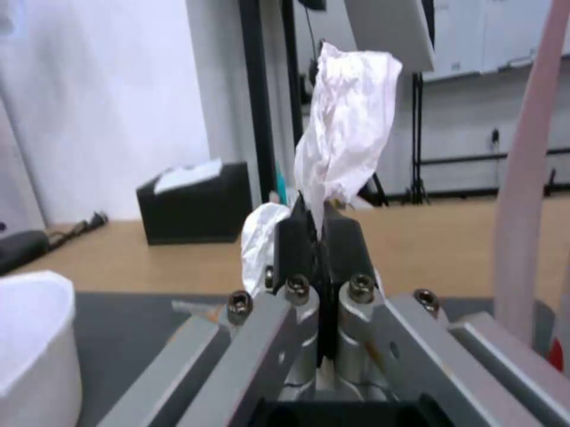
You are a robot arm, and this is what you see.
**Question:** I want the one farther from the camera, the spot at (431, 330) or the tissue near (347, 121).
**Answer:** The tissue near (347, 121), I'd say.

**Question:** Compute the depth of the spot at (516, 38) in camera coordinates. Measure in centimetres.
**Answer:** Approximately 210.8 centimetres.

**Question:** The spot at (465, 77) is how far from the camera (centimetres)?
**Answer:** Maybe 221.6 centimetres.

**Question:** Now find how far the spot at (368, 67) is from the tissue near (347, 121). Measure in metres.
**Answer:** That's roughly 0.020 metres.

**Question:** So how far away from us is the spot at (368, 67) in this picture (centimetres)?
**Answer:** Looks like 12.3 centimetres.

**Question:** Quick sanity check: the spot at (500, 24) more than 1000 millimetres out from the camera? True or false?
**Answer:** True

